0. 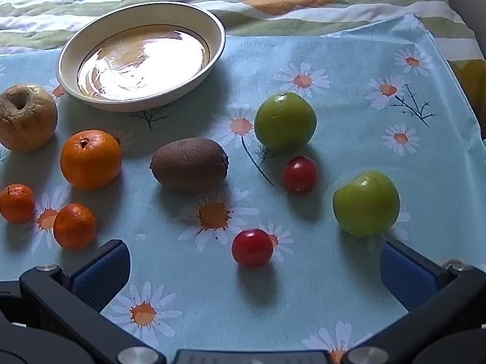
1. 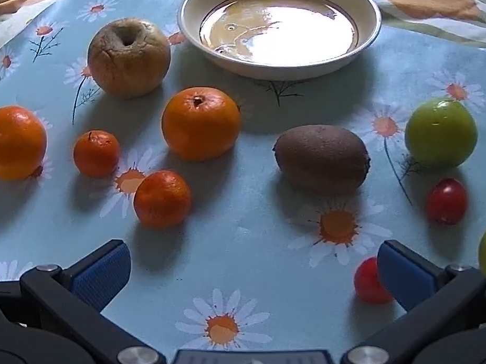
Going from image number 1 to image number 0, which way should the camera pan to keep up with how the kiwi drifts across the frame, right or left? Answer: Left
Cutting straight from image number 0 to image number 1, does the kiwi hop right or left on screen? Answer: Right
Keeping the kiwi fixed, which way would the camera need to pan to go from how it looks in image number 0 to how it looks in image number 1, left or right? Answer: Left
